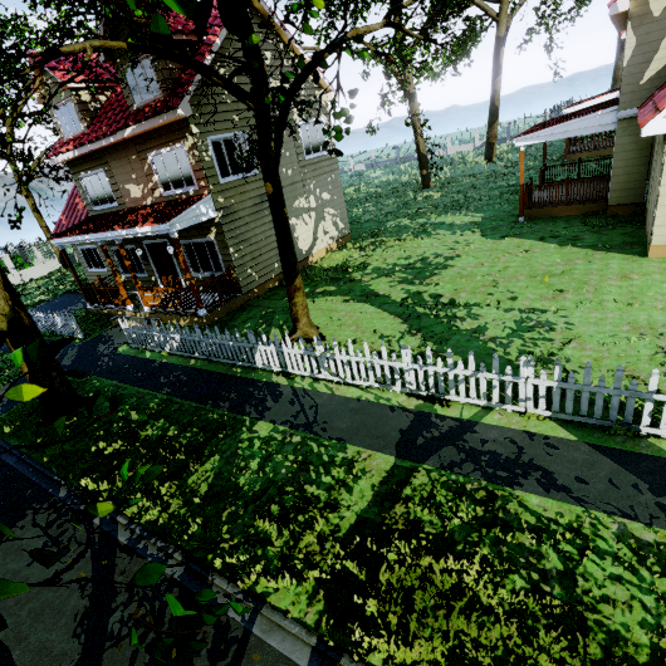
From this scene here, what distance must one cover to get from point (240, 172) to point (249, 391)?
8.67m

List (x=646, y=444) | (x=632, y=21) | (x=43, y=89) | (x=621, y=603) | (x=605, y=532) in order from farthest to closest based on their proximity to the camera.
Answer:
(x=43, y=89)
(x=632, y=21)
(x=646, y=444)
(x=605, y=532)
(x=621, y=603)

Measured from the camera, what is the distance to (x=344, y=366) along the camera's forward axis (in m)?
8.46

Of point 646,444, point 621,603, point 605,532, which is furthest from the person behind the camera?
point 646,444

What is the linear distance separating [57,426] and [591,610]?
514cm

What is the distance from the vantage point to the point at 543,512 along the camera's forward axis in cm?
513

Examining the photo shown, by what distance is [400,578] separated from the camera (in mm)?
4659

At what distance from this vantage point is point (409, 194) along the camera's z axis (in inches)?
1147

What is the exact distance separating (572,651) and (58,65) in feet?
66.4

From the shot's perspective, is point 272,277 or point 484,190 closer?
point 272,277

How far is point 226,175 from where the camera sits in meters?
13.7

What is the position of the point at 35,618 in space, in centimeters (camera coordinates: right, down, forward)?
(-403, 387, 512)

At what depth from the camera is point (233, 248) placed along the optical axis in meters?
14.1

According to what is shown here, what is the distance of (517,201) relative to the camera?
20610 mm

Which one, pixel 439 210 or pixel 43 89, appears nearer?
pixel 43 89

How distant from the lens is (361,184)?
40.8m

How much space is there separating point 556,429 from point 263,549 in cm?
480

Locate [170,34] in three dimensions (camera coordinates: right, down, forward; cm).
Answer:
(-69, -126, 173)

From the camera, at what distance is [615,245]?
496 inches

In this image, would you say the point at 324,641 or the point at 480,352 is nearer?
the point at 324,641

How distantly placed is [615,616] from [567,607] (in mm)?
438

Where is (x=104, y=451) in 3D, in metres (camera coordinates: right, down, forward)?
(-4.80, 2.50, 8.16)

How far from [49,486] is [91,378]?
14.8 ft
